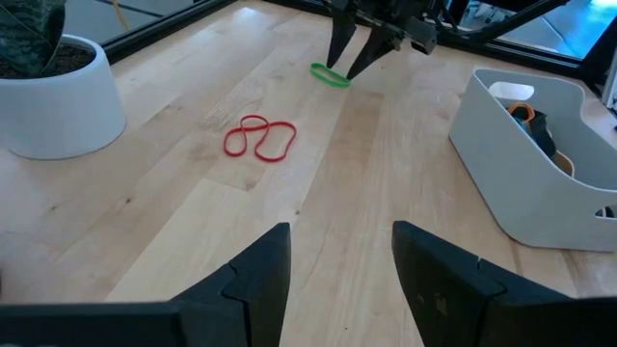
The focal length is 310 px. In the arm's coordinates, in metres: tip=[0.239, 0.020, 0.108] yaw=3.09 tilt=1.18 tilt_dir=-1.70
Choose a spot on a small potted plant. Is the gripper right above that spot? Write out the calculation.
Small potted plant: pixel (48, 96)
Going straight down, the gripper lands: below the image
Error right in the image ≈ -0.202 m
Error up in the image ≈ 0.147 m
Image right, in the arm's axes = (cos(yaw), sin(yaw)) = (cos(3.09), sin(3.09)) = (-0.999, 0.052)
Image up, in the arm's axes = (-sin(yaw), cos(yaw)) = (-0.052, -0.999)
Move = error right × image right + error up × image up = -0.202 × (-0.999, 0.052) + 0.147 × (-0.052, -0.999) = (0.194, -0.157) m
Goal = tip + move = (0.239, 0.020) + (0.194, -0.157) = (0.433, -0.137) m
Distance to move = √(0.194² + (-0.157)²) = 0.250 m
Lined up (within 0.02 m)? 0.250 ≥ 0.02, so no
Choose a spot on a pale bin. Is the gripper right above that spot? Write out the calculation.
Pale bin: pixel (525, 183)
Going straight down, the gripper lands: below the image
Error right in the image ≈ 0.178 m
Error up in the image ≈ 0.115 m
Image right, in the arm's axes = (cos(yaw), sin(yaw)) = (cos(3.09), sin(3.09)) = (-0.999, 0.052)
Image up, in the arm's axes = (-sin(yaw), cos(yaw)) = (-0.052, -0.999)
Move = error right × image right + error up × image up = 0.178 × (-0.999, 0.052) + 0.115 × (-0.052, -0.999) = (-0.184, -0.106) m
Goal = tip + move = (0.239, 0.020) + (-0.184, -0.106) = (0.055, -0.086) m
Distance to move = √((-0.184)² + (-0.106)²) = 0.212 m
Lined up (within 0.02 m)? 0.212 ≥ 0.02, so no
